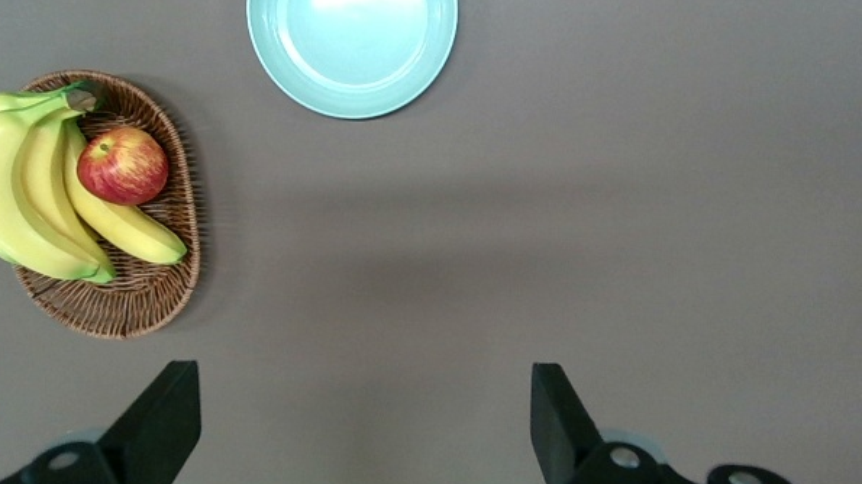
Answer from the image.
fingertip offset to the pale mint plate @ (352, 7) - Left 0.039 m, then up 0.177 m, then forward 0.393 m
